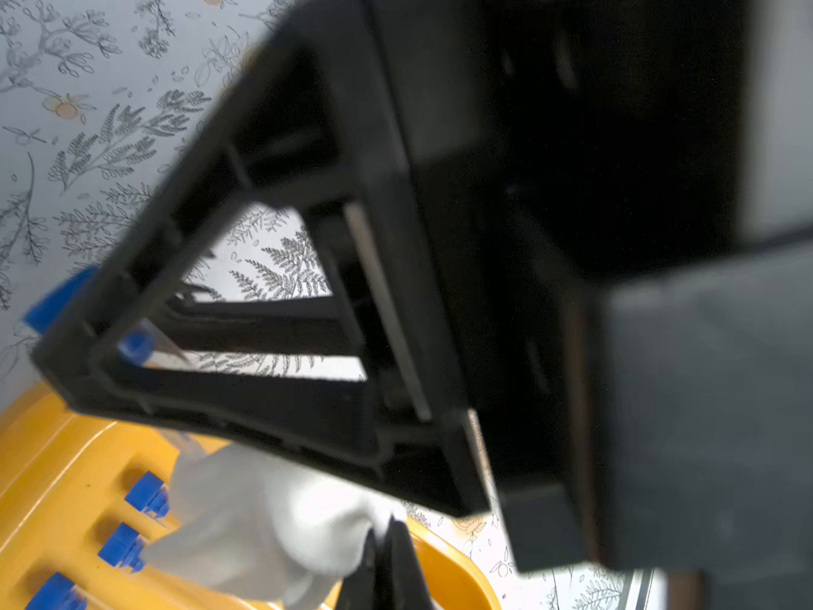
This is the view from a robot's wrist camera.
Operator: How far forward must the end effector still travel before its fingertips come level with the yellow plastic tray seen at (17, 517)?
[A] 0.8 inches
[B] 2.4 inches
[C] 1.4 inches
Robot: B
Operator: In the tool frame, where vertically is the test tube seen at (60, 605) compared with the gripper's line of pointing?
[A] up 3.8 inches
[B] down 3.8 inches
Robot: B
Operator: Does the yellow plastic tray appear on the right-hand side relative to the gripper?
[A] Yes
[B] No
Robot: B
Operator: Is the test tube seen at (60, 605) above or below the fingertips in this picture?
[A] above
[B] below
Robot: B
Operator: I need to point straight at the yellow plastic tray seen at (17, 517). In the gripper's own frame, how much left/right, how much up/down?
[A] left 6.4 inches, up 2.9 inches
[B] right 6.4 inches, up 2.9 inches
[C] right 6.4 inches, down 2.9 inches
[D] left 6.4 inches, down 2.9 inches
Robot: D
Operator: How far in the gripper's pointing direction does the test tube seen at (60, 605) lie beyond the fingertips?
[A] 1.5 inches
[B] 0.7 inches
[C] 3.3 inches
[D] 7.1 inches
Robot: A
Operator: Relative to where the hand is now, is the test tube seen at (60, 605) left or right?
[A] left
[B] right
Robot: A
